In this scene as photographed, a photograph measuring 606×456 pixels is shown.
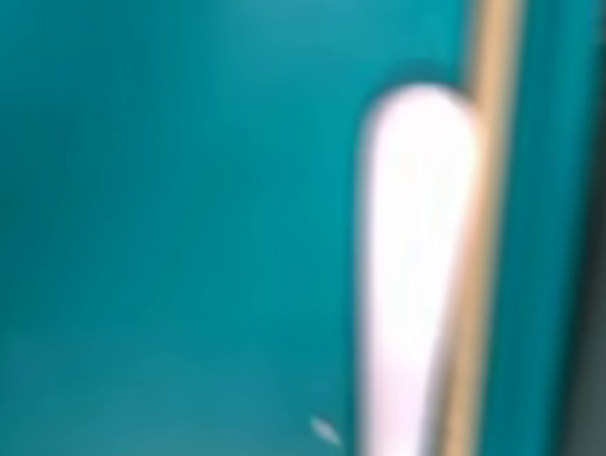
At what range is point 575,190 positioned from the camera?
19.3 cm

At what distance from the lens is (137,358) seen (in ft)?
0.65

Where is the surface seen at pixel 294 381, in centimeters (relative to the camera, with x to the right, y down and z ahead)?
(-0.1, 3.3, 20.4)

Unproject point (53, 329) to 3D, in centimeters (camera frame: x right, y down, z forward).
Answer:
(-4.9, 2.1, 19.5)

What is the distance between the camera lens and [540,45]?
0.19 metres

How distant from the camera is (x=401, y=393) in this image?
201 millimetres

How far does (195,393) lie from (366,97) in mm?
72

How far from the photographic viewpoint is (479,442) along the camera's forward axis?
0.21 metres

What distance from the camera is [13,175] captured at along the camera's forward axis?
7.37 inches

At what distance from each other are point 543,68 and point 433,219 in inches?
1.48

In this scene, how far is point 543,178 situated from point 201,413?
88 mm

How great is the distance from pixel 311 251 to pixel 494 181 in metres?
0.04

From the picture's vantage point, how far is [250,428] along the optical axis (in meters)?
0.20

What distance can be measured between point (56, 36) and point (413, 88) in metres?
0.07

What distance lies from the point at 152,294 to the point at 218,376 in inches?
0.89

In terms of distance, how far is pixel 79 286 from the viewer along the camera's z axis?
193 millimetres

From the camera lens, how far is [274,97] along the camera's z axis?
19.0 cm

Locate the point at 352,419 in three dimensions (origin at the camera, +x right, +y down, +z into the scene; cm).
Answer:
(1.1, 4.3, 20.8)
